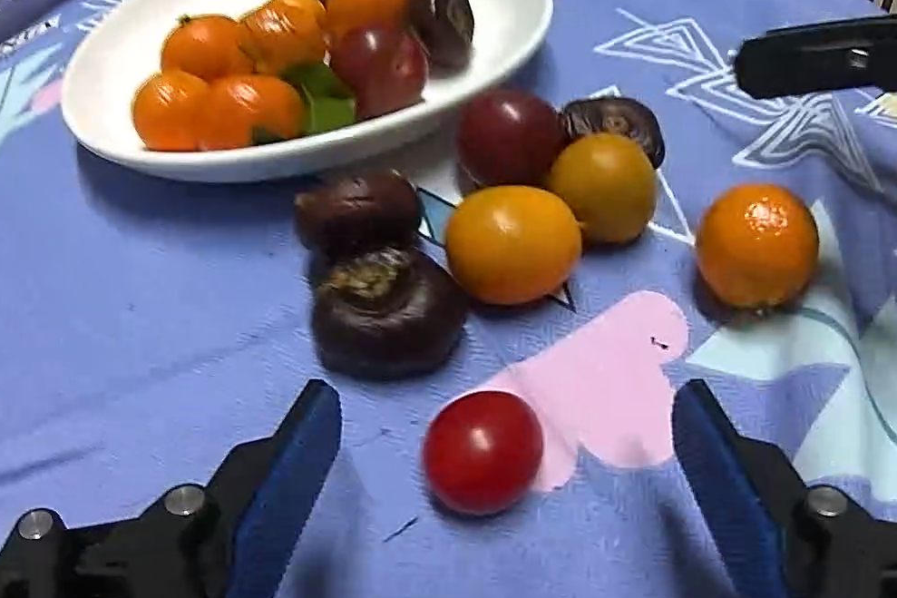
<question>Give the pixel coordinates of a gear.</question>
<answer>gear not found</answer>
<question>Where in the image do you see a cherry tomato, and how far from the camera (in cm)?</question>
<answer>[483, 452], 12.2 cm</answer>
